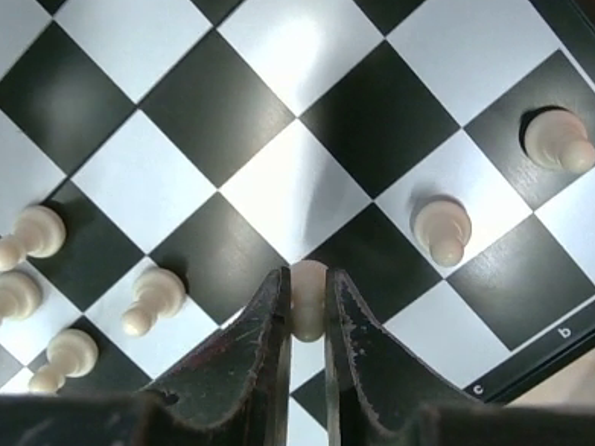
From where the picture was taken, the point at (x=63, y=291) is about 0.192 metres away.
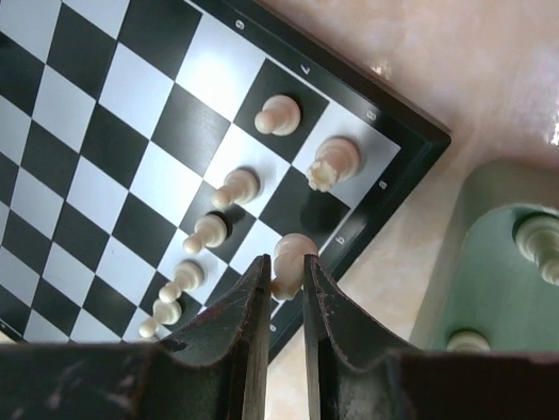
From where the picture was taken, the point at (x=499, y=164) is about 0.156 metres away.
